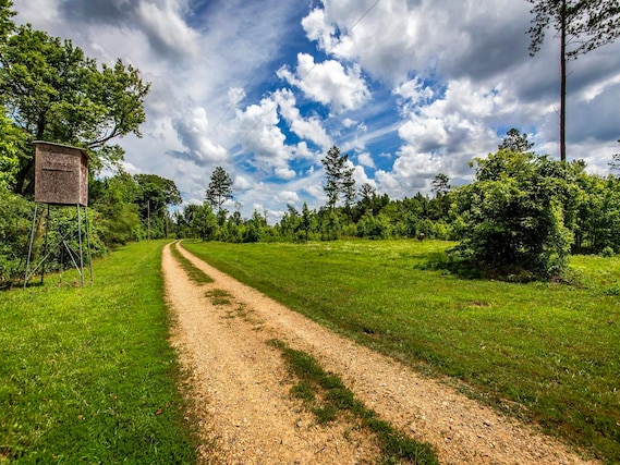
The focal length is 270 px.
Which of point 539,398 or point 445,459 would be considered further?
point 539,398

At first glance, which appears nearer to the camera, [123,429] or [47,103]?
[123,429]

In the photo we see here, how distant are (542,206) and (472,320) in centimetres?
930

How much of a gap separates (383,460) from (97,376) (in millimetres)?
5434

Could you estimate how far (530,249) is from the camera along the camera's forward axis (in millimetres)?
13893

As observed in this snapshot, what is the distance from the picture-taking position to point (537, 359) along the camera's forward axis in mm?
5981

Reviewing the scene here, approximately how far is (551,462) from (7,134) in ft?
76.5

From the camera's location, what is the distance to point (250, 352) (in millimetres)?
6449

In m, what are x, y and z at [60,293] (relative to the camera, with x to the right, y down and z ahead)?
(-10.77, 2.63, 11.39)

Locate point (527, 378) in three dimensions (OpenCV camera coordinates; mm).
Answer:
(4186, 2810, 5263)

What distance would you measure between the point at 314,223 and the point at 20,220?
1546 inches

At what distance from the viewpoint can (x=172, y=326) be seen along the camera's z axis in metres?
8.12

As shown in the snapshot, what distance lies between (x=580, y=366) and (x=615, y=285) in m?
8.77

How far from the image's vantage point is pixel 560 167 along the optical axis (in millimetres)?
14441

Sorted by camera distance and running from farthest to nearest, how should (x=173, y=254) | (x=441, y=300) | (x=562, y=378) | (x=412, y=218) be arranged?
(x=412, y=218)
(x=173, y=254)
(x=441, y=300)
(x=562, y=378)

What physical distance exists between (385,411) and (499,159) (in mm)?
22650

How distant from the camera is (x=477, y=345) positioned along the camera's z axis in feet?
22.0

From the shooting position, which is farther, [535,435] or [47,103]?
[47,103]

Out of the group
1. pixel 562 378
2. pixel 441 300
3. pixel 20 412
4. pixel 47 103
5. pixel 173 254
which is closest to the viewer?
pixel 20 412

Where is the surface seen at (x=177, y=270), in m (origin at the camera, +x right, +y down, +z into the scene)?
(-9.09, 2.60, 18.18)

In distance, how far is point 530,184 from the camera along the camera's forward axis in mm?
14266

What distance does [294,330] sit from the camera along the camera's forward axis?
25.3 ft

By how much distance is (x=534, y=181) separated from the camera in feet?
47.0
